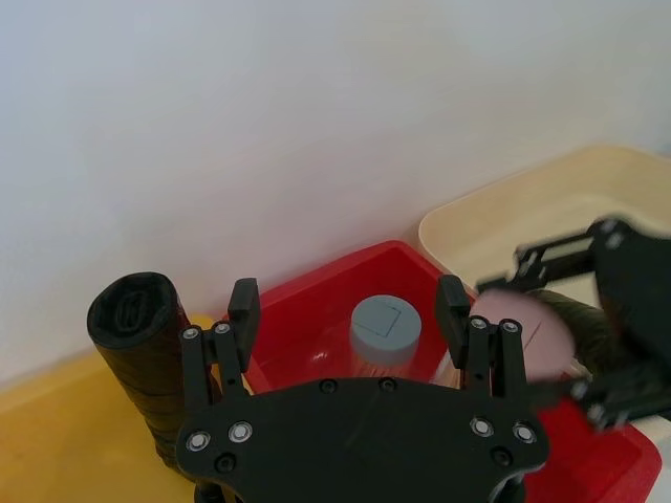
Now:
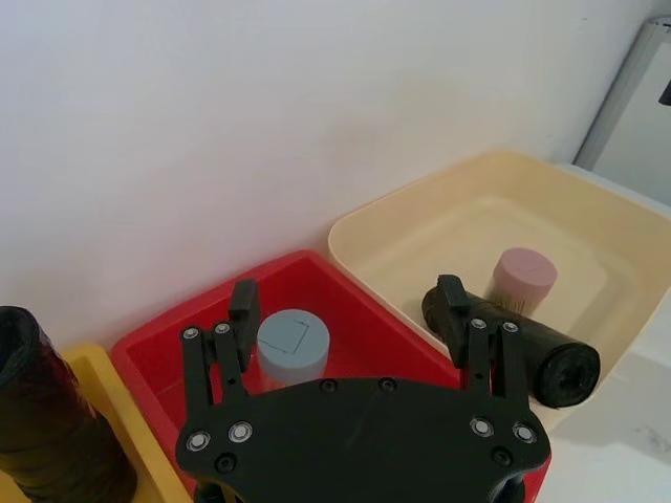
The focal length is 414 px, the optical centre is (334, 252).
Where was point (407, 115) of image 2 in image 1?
[505, 106]
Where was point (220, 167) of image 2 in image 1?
[322, 156]
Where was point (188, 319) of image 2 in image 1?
[286, 298]
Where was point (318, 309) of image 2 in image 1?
[410, 296]
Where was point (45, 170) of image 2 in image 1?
[178, 157]
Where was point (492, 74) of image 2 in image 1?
[601, 60]
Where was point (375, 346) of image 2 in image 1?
hidden
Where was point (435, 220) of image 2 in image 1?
[528, 216]
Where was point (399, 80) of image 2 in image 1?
[499, 69]
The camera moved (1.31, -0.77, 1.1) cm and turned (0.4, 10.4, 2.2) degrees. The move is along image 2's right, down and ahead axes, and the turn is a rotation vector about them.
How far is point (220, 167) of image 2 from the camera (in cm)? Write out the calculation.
Match in image 1: (322, 156)
Lens distortion: small
Corrected for the turn = (322, 156) rotated by (-0.4, -10.4, -2.2) degrees = (242, 159)
Parallax in x = 242 − 220 = 22 px
Pixels from centre = 242 − 334 = -92 px
Depth = (focal length × move right − pixels from centre × move ahead) / parallax = (414 × 1.31 − (-92) × 1.1) / 22 = (542.34 − (-101.2)) / 22 = 643.54 / 22 = 29.3 cm
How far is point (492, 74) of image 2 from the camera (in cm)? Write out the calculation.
Match in image 1: (601, 60)
Lens distortion: small
Corrected for the turn = (601, 60) rotated by (-0.4, -10.4, -2.2) degrees = (498, 73)
Parallax in x = 498 − 492 = 6 px, too small to triangulate
Depth ≈ 47.7 cm
